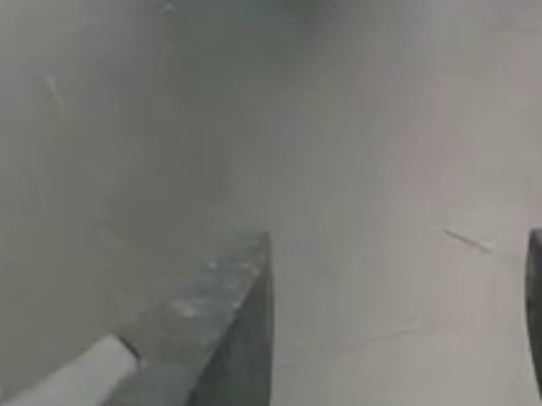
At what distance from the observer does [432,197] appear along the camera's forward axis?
20.1cm

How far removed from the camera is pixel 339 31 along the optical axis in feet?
0.756

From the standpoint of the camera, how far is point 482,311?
185 mm

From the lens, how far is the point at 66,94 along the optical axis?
21.5 cm

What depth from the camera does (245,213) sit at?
19.7 cm

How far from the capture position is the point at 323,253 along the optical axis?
192mm

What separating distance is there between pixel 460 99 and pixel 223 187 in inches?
2.73

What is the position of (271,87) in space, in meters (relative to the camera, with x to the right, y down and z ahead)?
(0.000, -0.031, 0.219)

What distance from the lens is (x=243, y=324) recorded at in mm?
84

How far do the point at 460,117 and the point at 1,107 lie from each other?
11.9 centimetres

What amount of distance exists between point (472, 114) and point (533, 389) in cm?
7.5

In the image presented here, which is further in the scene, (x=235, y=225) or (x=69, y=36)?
(x=69, y=36)

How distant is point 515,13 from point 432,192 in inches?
2.83

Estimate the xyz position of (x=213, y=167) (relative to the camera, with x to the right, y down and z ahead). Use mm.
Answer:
(-14, -9, 204)

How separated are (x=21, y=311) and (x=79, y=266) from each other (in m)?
0.016

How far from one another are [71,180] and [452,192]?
9.3 centimetres

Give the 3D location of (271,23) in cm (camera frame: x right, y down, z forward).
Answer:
(0.0, -5.1, 23.1)

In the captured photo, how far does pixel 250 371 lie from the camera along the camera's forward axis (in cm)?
9.1

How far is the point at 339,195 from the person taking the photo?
7.91 inches
